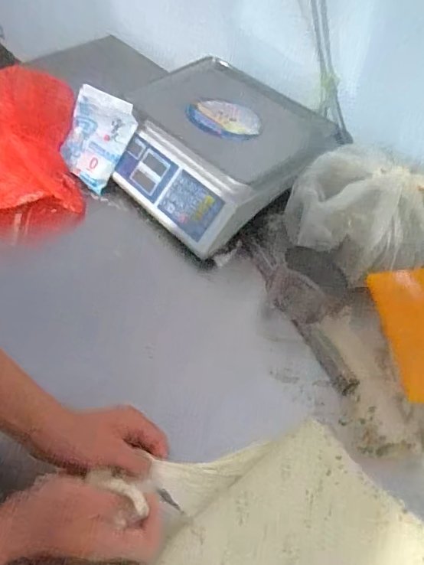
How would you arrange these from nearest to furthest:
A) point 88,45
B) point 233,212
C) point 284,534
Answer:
point 284,534 < point 233,212 < point 88,45

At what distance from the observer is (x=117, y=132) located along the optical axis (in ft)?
2.664

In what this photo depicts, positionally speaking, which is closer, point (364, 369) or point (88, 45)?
point (364, 369)

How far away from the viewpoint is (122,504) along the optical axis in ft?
1.390

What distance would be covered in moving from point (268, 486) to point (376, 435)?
0.165 meters

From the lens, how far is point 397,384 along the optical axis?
1.923 feet

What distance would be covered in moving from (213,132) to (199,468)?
54.1cm

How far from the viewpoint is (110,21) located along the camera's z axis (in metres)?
1.005

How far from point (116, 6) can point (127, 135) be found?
14.46 inches

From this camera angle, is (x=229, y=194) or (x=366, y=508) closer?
(x=366, y=508)

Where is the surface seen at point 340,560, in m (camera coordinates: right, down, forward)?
(0.126, 0.271, 0.435)

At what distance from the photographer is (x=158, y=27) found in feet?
3.095

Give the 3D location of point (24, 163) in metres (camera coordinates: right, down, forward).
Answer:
(-0.325, -0.206, 0.772)

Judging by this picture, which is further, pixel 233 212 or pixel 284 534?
pixel 233 212

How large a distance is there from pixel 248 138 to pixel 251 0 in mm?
246

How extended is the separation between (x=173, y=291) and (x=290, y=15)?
1.633 feet

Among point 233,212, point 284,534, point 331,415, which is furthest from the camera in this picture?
point 233,212

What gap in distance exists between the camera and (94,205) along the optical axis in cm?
82.4

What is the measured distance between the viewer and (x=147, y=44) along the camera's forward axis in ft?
3.297

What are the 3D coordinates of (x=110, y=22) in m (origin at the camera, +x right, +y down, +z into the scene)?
(-0.230, -0.589, 1.012)

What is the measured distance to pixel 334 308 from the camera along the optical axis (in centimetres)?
62.1

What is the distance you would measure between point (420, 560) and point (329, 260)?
0.358m

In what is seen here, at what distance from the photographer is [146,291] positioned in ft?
2.436
